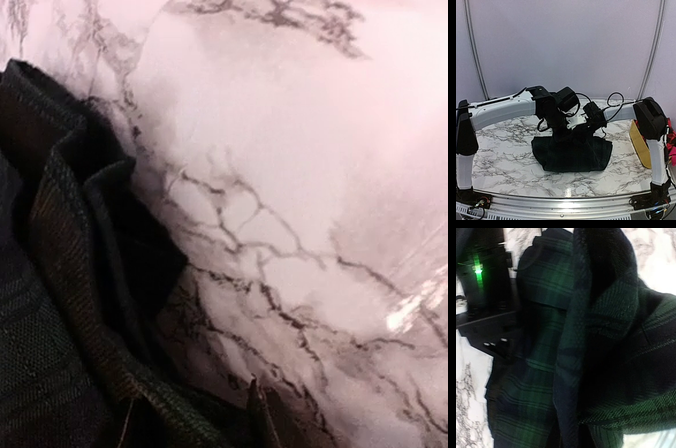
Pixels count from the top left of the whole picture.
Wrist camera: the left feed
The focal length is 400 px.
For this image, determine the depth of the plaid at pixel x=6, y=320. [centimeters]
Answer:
10.5 cm
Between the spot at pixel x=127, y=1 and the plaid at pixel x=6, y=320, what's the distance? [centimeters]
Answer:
12.4 cm
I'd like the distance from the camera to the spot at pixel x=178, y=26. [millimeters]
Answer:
117 mm
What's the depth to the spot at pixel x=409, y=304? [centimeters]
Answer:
7.6 cm
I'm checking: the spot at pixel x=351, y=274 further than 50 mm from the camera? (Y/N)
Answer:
Y
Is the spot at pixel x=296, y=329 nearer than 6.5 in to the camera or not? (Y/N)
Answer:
Y
